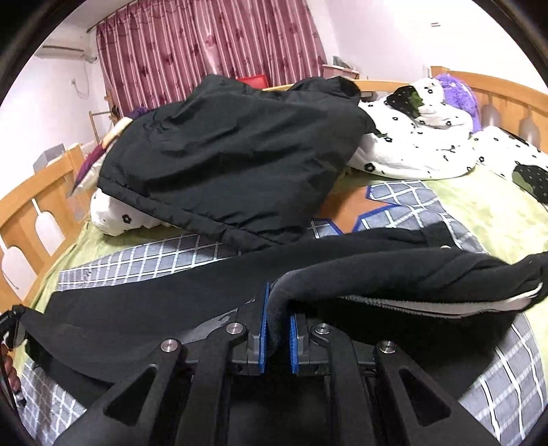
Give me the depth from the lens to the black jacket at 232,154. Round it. 11 in
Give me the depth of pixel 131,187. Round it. 13 in
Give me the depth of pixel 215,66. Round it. 60 in
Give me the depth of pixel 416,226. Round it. 11 in
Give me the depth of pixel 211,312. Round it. 10 in
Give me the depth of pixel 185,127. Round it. 13 in
